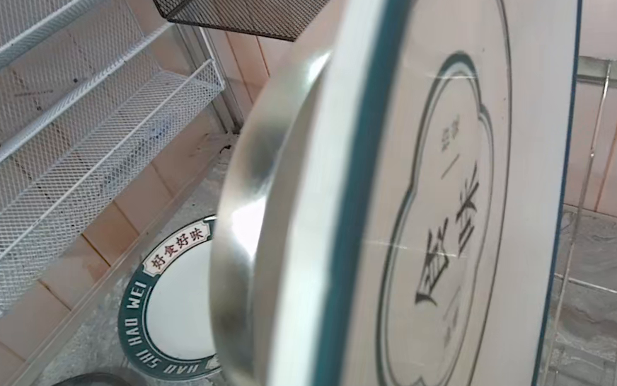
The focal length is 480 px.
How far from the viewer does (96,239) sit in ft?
2.30

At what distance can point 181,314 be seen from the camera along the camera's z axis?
0.58m

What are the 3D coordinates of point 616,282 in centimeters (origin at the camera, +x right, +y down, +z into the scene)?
(32.5, 8.8, 46.1)

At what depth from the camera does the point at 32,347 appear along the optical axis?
67.0 centimetres

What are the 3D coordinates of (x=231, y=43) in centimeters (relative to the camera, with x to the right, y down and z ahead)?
(-10.5, -20.4, 70.3)

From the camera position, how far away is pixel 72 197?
507mm

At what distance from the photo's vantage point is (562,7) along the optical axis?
0.13m

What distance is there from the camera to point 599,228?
1.650 ft

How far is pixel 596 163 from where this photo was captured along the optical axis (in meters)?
0.50

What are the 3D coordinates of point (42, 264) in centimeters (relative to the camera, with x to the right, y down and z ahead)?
(-24.1, 6.0, 49.2)

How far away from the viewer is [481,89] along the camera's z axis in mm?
95

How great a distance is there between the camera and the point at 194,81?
1.913 feet
